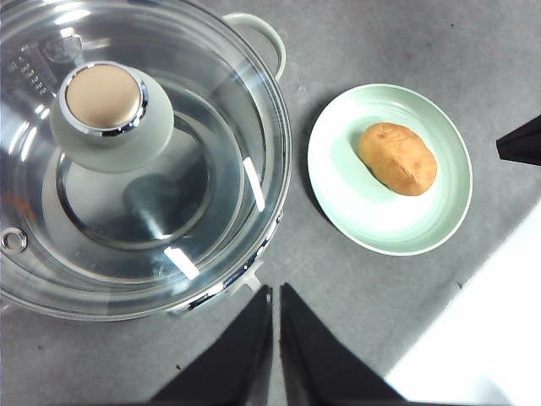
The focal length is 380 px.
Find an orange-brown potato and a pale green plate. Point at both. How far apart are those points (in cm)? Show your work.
Orange-brown potato: at (397, 157), depth ≈ 42.0 cm
Pale green plate: at (338, 187), depth ≈ 44.8 cm
Gap in the image plane ≈ 6.8 cm
Depth gap = 44.8 - 42.0 = 2.8 cm
Total distance = √(gap in the image plane² + depth gap²) = √(6.8² + 2.8²) = 7.4 cm
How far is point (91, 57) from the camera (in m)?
0.307
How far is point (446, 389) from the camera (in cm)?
42.0
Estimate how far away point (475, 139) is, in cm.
50.6
